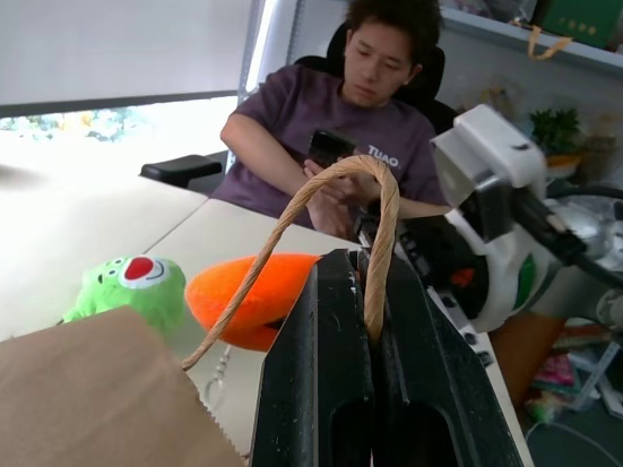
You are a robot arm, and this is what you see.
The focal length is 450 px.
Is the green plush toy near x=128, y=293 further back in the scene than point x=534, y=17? No.
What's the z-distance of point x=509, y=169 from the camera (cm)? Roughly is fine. 19 cm.
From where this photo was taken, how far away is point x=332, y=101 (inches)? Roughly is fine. 39 in.
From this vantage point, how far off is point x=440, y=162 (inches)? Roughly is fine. 9 in.
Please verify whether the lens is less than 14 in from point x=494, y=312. Yes.
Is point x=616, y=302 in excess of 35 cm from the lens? No.
